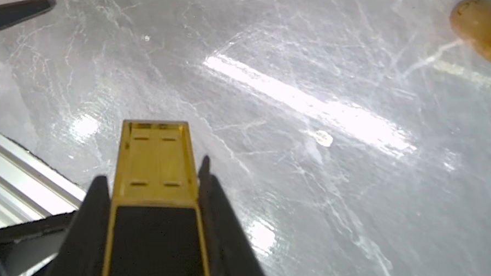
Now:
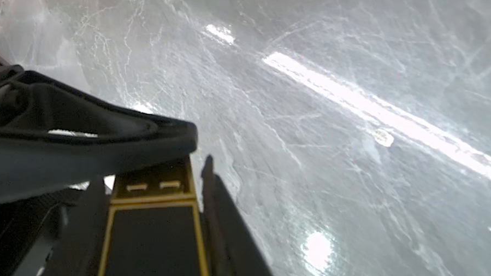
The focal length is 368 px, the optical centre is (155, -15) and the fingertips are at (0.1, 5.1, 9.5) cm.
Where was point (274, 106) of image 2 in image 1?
[222, 116]
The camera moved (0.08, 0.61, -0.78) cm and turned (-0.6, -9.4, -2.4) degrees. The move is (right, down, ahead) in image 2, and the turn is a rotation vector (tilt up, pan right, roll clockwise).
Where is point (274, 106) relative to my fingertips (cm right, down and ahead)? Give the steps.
Same point in image 1: (222, 116)
Lens distortion: small
With the camera's turn undone = (222, 116) rotated by (0.6, 9.4, 2.4) degrees = (281, 121)
Disparity in y = 121 - 106 = 15 px
Pixels from centre = 121 - (-15) = 136 px
Depth = (focal length · move down - pixels from centre · move ahead) / disparity = (368 · 0.61 - 136 · (-0.78)) / 15 = (224.48 - (-106.08)) / 15 = 330.56 / 15 = 22.0 cm
Right of the camera ≈ 7.1 cm
Down from the camera ≈ 6.7 cm
Offset = (right, down, depth) - fingertips = (7.1, 6.7, 22.0) - (0.1, 5.1, 9.5) = (7.0, 1.6, 12.5) cm
Would the fingertips close on that exact spot? no
